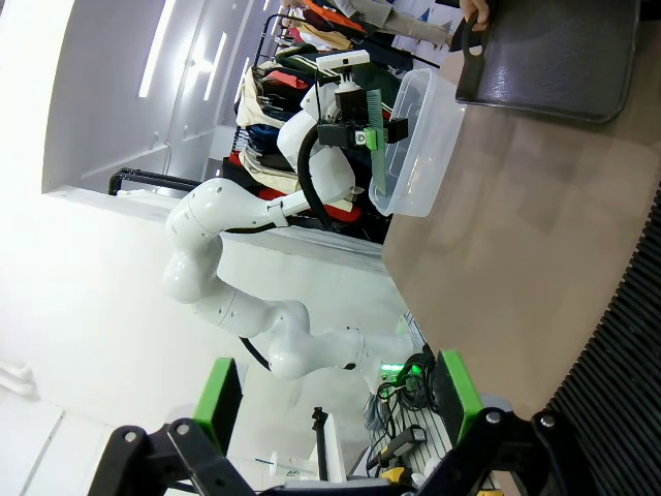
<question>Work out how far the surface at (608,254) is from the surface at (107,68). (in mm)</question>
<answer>2822 mm</answer>
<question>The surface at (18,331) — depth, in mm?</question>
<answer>2022 mm</answer>
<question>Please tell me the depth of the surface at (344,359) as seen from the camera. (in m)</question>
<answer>0.968 m</answer>
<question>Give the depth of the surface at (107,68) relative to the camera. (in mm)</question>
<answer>2018 mm</answer>
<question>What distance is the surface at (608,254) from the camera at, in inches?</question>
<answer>12.2 in</answer>
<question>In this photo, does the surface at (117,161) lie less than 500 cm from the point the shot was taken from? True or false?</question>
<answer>true</answer>
